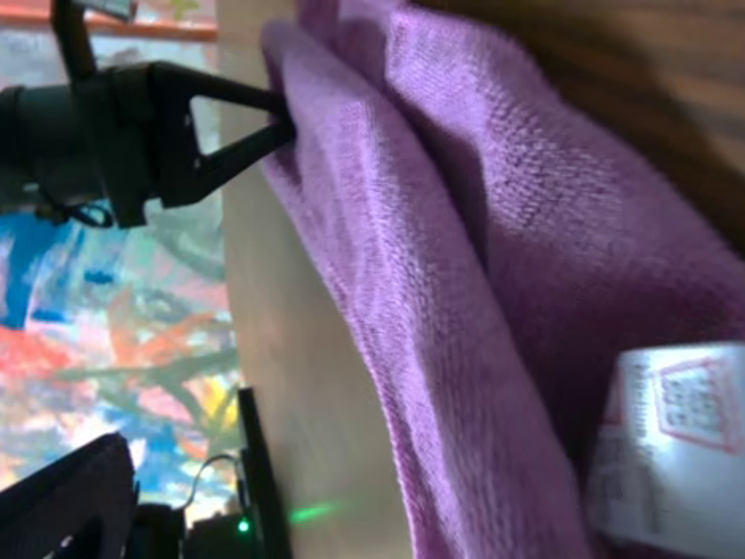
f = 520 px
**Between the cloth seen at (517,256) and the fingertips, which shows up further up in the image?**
In the image, the cloth seen at (517,256) appears further up.

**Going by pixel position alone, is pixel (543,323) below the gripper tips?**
No.

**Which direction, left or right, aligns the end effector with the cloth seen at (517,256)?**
That's right.

